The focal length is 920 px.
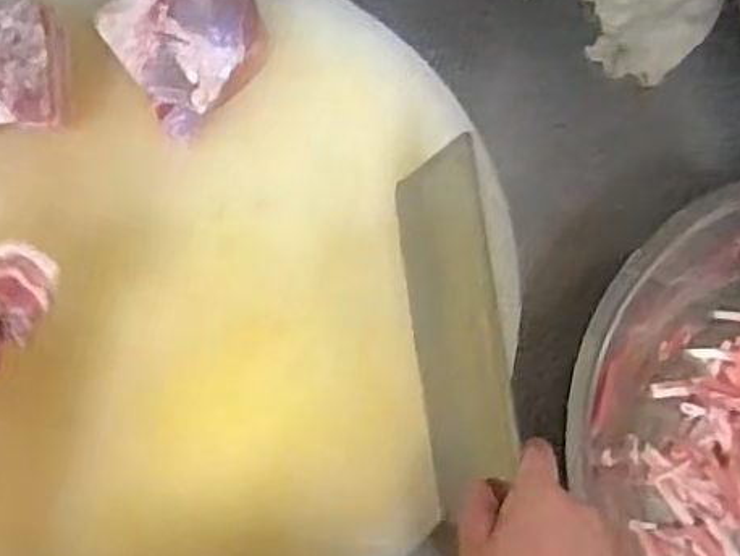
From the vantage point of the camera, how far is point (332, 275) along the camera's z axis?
24.35 inches

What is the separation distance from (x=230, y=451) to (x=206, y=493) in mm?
32

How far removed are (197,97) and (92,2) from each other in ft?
0.323

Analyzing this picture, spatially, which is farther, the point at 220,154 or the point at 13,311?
the point at 220,154

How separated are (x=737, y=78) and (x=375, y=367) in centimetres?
36.7

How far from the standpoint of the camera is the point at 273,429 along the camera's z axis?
23.76 inches

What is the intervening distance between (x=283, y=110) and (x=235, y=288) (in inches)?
4.81

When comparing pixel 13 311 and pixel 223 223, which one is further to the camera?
pixel 223 223

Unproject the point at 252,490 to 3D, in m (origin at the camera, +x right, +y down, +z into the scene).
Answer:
(-0.077, 0.140, 0.594)

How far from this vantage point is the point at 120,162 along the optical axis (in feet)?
2.007

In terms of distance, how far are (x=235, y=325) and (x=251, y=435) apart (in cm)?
7.4

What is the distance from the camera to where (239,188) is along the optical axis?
62.0 centimetres

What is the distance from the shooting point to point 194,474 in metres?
0.589

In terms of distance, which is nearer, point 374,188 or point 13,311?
point 13,311

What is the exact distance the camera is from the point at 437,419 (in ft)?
1.973

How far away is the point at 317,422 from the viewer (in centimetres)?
60.8

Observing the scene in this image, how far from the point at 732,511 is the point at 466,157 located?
0.343 m

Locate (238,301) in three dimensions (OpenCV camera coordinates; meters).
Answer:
(-0.089, 0.016, 0.612)

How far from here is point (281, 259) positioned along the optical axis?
0.616 m

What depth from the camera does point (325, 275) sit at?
618 millimetres

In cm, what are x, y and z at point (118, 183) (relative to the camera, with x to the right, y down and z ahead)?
(-16.8, -6.3, 60.9)
